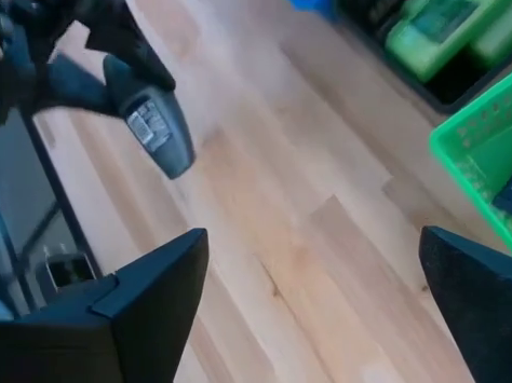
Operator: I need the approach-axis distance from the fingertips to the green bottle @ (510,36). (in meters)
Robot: 0.125 meters more.
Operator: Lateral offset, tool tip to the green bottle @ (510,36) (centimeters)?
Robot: Maybe 11.8 centimeters right.
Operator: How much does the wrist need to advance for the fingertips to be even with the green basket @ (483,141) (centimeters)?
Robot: About 12.6 centimeters along the axis.
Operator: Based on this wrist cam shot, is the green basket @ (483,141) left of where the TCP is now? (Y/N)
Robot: N
